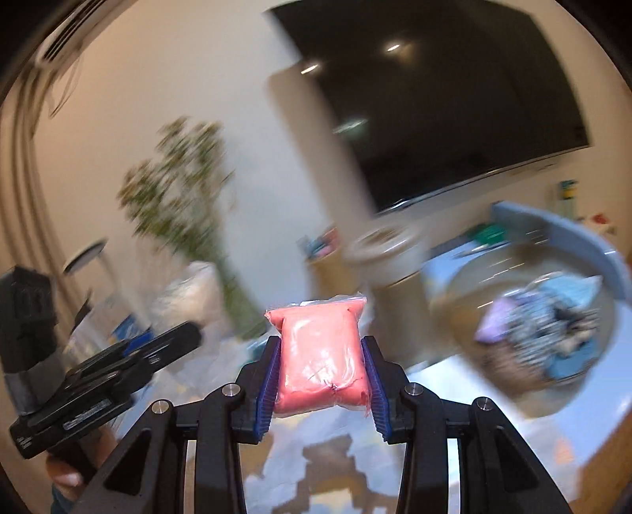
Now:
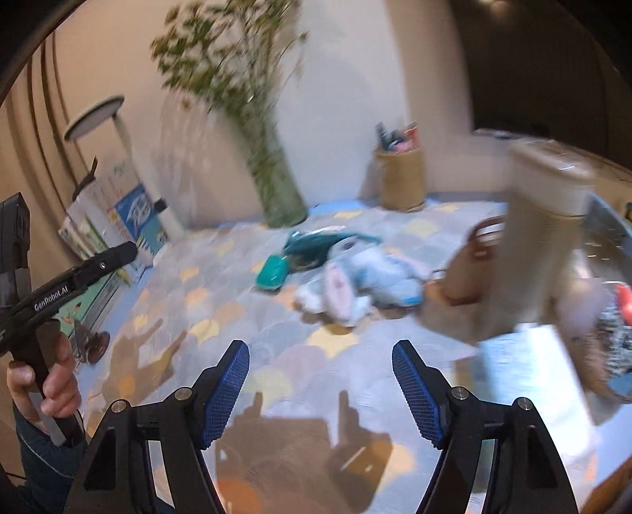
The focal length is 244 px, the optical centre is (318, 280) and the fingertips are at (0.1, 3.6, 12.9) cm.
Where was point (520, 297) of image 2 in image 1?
[400, 350]
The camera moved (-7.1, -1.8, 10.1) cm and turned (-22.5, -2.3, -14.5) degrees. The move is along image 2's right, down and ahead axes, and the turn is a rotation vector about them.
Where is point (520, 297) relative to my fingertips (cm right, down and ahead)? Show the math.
Match in image 1: (400, 350)
Lens distortion: too large to triangulate
Depth ≈ 14.7 cm
Right of the camera ≈ 16.4 cm
Down from the camera ≈ 1.4 cm
From the fingertips = (right, down, depth) − fingertips = (16.4, 1.4, 14.7) − (0.1, 3.6, 12.9) = (16.3, -2.2, 1.8) cm
Between the fingers? no
